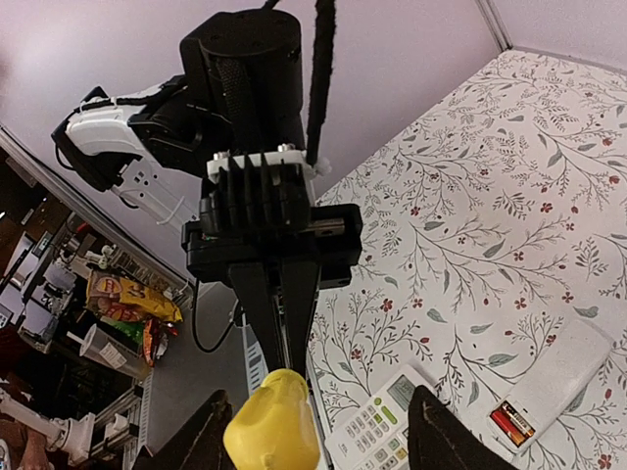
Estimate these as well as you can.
Is the spot at pixel x=131, y=40 out past 29 inches from the camera? Reply YES or NO.
NO
From the spot at pixel x=131, y=40, how far is the spot at pixel x=551, y=386? Use inches.
32.2 inches
How far are the spot at pixel x=441, y=26 and the spot at pixel x=158, y=214 from each other? Use inches.
27.5 inches
Does the gap between the lens and the spot at pixel x=158, y=214 exceed 8 inches? Reply YES or NO.
YES
depth from camera for the spot at pixel x=440, y=64
Use inches.
26.3 inches
How far away does the spot at pixel x=551, y=386 sit from the point where this was shot? Use inches.
9.0 inches
Which one is more distant from the lens: the spot at pixel x=441, y=26 or the spot at pixel x=132, y=54?
The spot at pixel x=441, y=26
Depth of the spot at pixel x=529, y=23 from the viewer? Use inches.
20.6 inches
